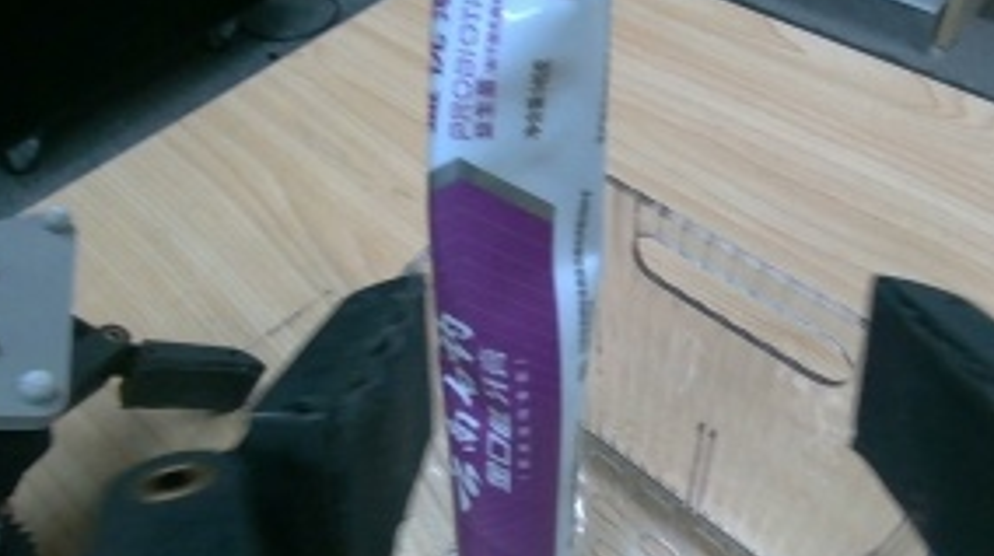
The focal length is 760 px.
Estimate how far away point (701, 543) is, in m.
0.23
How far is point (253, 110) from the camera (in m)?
0.38
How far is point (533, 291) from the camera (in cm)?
15.8
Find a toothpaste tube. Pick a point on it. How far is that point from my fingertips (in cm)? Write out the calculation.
Where the fingertips would meet: at (643, 323), depth ≈ 11.2 cm
Toothpaste tube: at (519, 295), depth ≈ 15.8 cm
Ahead = object depth - fingertip depth = 15.8 - 11.2 = 4.6 cm
Right of the fingertips ≈ -2.2 cm
Down from the fingertips ≈ -0.3 cm
Straight-line distance = √(ahead² + right² + down²) = √(4.6² + (-2.2)² + (-0.3)²) = 5.1 cm
